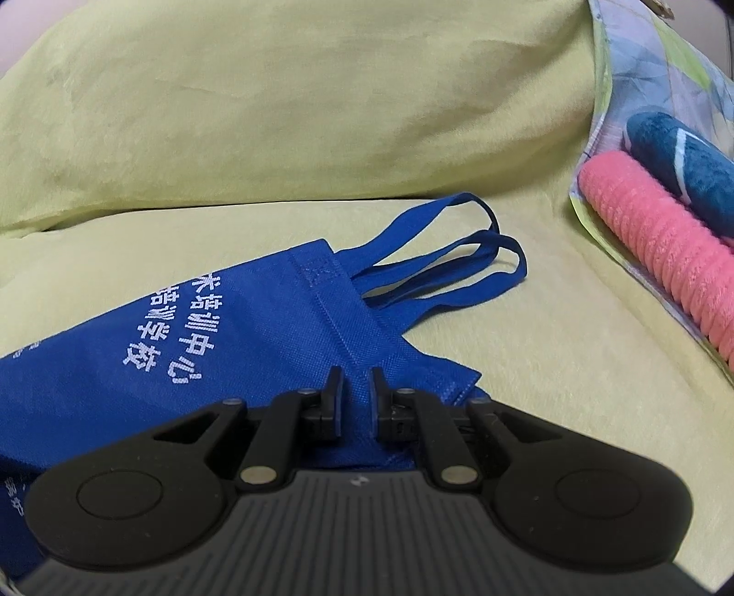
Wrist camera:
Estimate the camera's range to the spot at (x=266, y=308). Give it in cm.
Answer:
14.6 cm
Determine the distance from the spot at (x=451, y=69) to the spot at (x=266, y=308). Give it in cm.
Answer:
37.6 cm
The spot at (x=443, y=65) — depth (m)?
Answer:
0.337 m
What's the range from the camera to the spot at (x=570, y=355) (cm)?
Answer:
18.9 cm
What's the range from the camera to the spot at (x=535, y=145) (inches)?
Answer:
14.9 in
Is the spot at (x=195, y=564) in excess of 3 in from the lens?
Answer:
no
